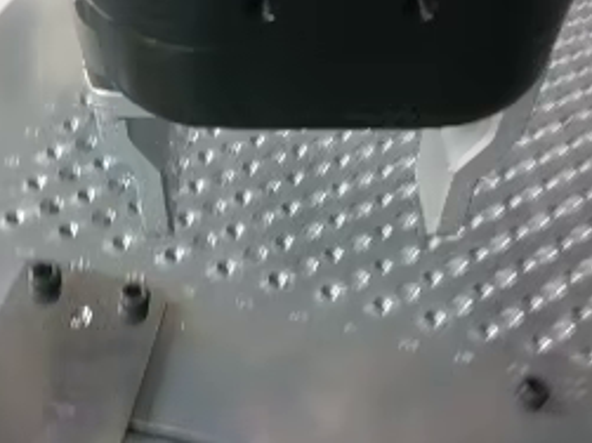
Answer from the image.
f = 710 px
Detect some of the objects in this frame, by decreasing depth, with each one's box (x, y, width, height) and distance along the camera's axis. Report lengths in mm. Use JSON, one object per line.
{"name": "black bolt", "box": [517, 377, 33, 33], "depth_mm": 244}
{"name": "black bolt", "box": [120, 280, 31, 43], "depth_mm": 243}
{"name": "black bolt", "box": [28, 262, 33, 35], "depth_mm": 236}

